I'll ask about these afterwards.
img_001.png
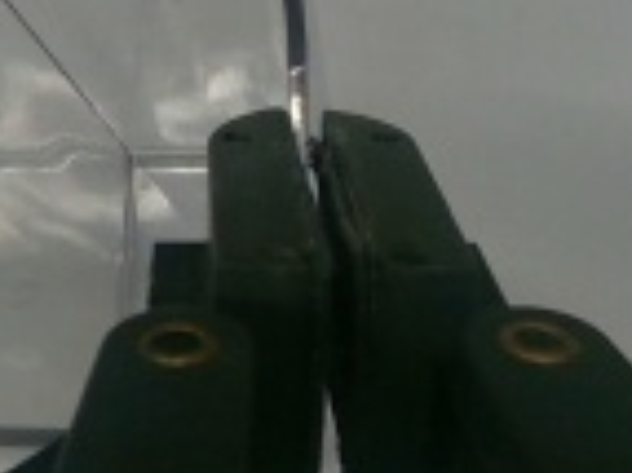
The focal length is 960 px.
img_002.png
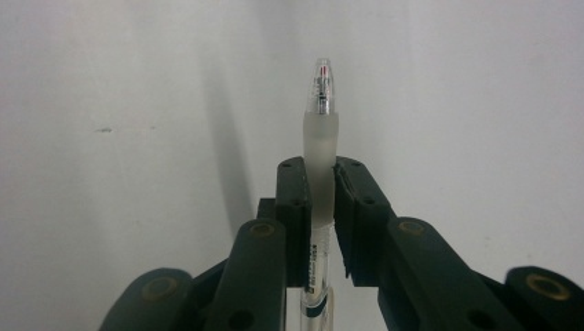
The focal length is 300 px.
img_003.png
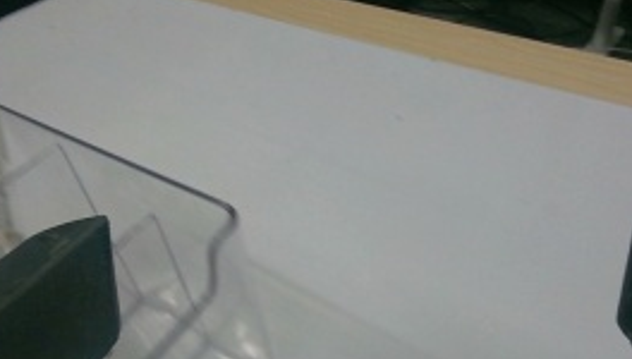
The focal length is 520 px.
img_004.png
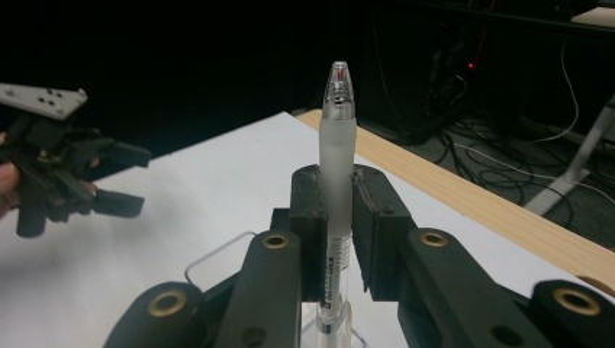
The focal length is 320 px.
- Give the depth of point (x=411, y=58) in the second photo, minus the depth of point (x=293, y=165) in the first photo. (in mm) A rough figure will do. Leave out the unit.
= 78
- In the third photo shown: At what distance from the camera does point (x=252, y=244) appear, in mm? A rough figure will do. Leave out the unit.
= 269
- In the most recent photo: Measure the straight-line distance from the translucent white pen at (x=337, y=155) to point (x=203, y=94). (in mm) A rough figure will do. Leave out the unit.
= 1008
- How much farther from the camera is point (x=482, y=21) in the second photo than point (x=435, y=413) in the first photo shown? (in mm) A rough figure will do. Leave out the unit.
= 108
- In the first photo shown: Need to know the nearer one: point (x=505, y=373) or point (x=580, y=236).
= point (x=505, y=373)
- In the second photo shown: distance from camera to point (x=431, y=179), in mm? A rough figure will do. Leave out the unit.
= 189
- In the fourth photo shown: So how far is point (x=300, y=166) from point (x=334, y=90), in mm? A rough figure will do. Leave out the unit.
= 416
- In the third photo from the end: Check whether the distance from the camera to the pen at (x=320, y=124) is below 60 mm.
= no
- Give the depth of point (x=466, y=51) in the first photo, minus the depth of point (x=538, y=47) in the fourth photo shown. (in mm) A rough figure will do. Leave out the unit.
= -1067
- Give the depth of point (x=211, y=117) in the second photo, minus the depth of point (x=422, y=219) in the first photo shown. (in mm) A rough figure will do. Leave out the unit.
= 55
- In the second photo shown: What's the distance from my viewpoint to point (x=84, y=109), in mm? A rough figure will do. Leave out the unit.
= 125
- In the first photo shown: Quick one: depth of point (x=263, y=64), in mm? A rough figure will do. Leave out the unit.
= 199
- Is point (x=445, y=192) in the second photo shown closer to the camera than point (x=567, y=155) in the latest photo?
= yes
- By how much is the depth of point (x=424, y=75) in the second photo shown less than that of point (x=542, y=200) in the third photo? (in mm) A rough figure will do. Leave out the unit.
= 93
